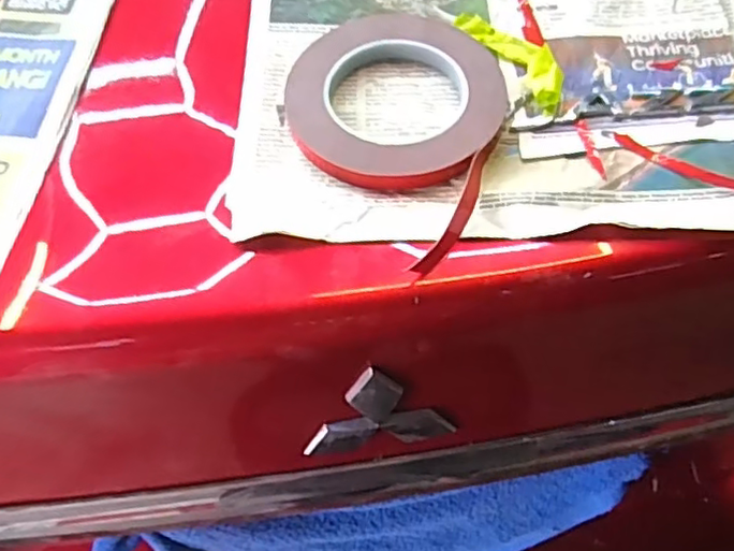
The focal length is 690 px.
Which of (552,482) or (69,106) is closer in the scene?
(69,106)

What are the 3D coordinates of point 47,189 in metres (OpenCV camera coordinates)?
(-0.171, -0.046, 0.389)

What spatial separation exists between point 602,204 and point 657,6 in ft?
0.572

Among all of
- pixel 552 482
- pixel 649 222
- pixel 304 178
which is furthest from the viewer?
pixel 552 482

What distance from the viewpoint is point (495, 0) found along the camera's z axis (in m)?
0.443

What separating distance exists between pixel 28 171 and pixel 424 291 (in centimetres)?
23.1

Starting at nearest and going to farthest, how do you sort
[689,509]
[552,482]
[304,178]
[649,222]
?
[649,222]
[304,178]
[552,482]
[689,509]

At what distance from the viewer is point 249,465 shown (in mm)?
437

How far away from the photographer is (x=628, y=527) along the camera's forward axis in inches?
27.28

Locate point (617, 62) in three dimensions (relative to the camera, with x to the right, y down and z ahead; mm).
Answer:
(156, -132, 418)

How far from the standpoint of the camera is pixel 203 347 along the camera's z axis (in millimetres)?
344

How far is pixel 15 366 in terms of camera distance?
0.353 metres

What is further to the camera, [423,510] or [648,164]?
[423,510]

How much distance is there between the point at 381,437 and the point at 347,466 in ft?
0.119

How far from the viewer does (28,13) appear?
0.462m

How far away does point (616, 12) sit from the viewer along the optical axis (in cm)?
43.9

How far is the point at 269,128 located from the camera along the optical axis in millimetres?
401

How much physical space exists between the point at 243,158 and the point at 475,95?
135mm

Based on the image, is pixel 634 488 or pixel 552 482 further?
pixel 634 488

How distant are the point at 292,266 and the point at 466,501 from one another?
1.028 ft

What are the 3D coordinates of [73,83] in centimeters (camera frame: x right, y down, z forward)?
(-17.2, -11.4, 42.8)

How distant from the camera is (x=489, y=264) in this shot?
344 mm
